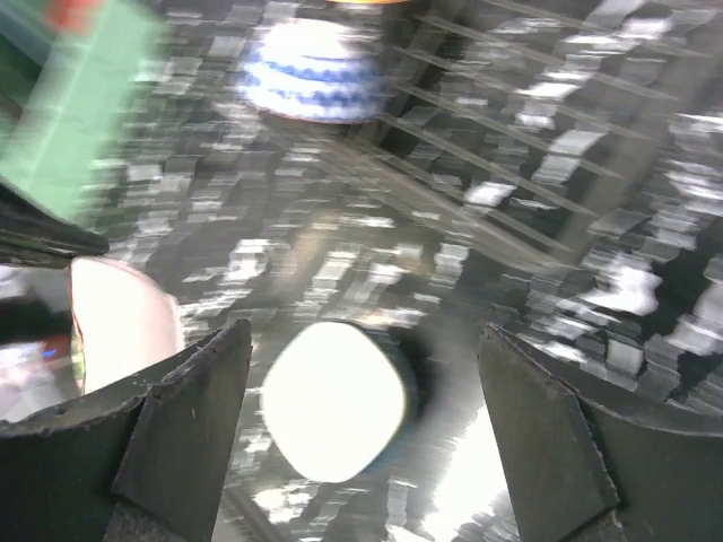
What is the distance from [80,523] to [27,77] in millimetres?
713

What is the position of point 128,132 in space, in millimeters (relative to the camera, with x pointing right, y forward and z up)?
(-327, 604, 197)

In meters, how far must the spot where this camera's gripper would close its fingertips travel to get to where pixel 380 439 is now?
0.184

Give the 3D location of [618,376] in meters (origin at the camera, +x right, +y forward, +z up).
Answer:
(0.178, 0.309, -0.071)

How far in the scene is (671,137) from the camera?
0.310 m

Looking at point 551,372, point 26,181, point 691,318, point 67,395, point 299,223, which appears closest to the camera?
point 551,372

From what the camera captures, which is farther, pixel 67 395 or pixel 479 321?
pixel 67 395

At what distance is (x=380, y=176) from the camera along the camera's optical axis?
417 millimetres

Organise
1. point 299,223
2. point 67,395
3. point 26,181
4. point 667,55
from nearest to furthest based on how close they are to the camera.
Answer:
point 667,55 → point 299,223 → point 26,181 → point 67,395

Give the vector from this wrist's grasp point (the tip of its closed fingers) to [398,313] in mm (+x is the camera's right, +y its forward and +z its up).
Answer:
(30, 243, -14)

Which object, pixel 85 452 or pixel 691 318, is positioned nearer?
pixel 85 452

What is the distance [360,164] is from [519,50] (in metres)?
0.168

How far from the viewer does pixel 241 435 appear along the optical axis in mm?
458

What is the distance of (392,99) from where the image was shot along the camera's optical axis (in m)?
0.420

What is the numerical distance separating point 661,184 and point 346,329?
0.819ft

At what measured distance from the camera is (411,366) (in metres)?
0.381

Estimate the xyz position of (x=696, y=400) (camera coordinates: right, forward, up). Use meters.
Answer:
(0.216, 0.286, -0.082)

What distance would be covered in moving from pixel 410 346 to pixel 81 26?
1.799 feet

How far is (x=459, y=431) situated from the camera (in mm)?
355

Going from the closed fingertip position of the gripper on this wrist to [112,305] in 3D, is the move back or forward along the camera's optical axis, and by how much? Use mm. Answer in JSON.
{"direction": "forward", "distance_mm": 21}

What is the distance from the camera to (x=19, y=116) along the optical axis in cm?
57.4

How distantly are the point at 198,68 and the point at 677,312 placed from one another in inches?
22.69

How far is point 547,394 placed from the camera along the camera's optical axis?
0.092 metres

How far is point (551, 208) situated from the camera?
13.48 inches

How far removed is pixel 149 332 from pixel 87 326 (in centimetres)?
2.2

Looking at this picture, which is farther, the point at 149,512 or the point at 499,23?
the point at 499,23

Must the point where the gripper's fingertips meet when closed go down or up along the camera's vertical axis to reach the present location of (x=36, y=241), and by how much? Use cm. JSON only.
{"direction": "up", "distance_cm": 3.3}
